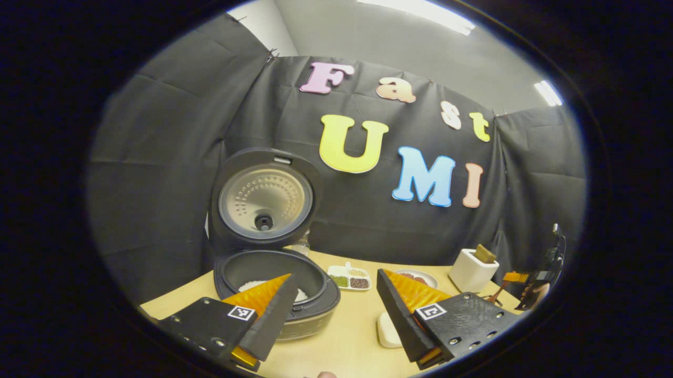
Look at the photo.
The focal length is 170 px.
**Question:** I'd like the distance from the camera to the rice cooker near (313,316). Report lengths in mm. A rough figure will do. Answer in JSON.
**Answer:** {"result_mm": 196}

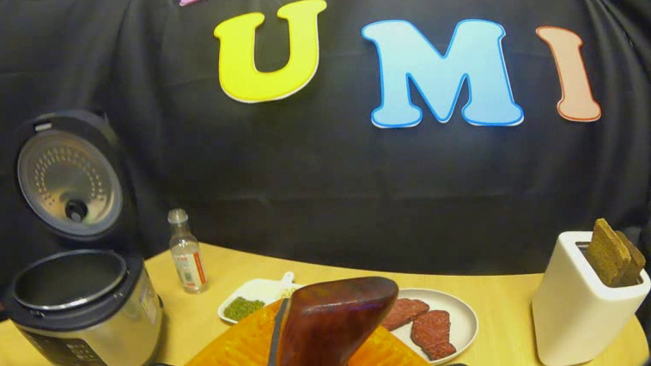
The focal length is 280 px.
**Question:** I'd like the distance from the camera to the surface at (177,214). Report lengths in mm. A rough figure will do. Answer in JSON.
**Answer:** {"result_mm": 480}

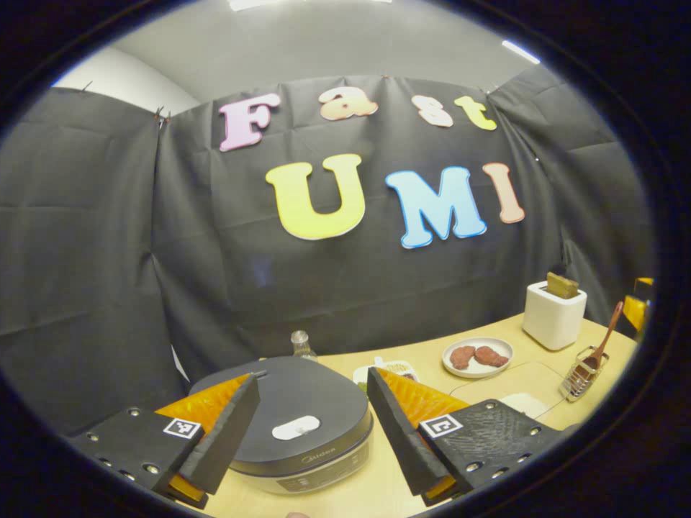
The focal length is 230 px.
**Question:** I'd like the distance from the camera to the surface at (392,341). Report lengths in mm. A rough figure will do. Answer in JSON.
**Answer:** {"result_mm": 853}

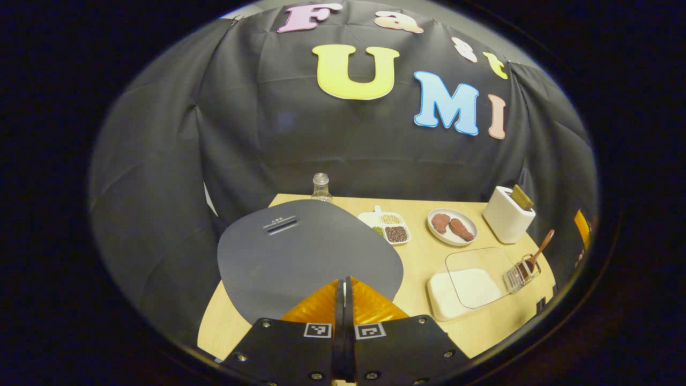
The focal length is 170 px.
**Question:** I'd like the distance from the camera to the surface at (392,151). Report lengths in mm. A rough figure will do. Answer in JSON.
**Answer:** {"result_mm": 710}

